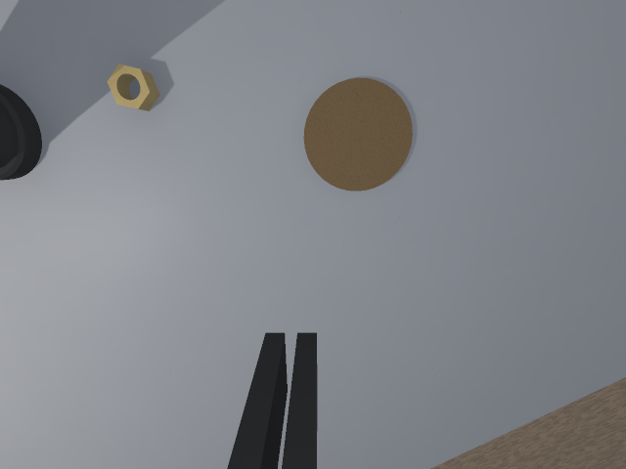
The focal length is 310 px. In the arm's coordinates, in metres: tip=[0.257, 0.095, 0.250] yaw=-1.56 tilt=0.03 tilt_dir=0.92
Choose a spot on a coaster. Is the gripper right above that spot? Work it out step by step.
Coaster: at (358, 134)
Where the gripper would land: (315, 222)
Offset right in the image ≈ 0.040 m
Offset up in the image ≈ 0.082 m
Image right, in the arm's axes = (cos(yaw), sin(yaw)) = (cos(-1.56), sin(-1.56)) = (0.011, -1.000)
Image up, in the arm's axes = (-sin(yaw), cos(yaw)) = (1.000, 0.011)
Move = offset right × image right + offset up × image up = 0.040 × (0.011, -1.000) + 0.082 × (1.000, 0.011) = (0.082, -0.039) m
Target = tip + move = (0.257, 0.095) + (0.082, -0.039) = (0.339, 0.056) m
Length of the move = √(0.082² + (-0.039)²) = 0.091 m
Lined up (within 0.02 m)? 0.091 ≥ 0.02, so no
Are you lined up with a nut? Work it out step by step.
Nut: at (123, 83)
Where the gripper would land: (315, 222)
Offset right in the image ≈ -0.167 m
Offset up in the image ≈ 0.127 m
Image right, in the arm's axes = (cos(yaw), sin(yaw)) = (cos(-1.56), sin(-1.56)) = (0.011, -1.000)
Image up, in the arm's axes = (-sin(yaw), cos(yaw)) = (1.000, 0.011)
Move = offset right × image right + offset up × image up = -0.167 × (0.011, -1.000) + 0.127 × (1.000, 0.011) = (0.125, 0.168) m
Target = tip + move = (0.257, 0.095) + (0.125, 0.168) = (0.382, 0.263) m
Length of the move = √(0.125² + 0.168²) = 0.209 m
Lined up (within 0.02 m)? 0.209 ≥ 0.02, so no
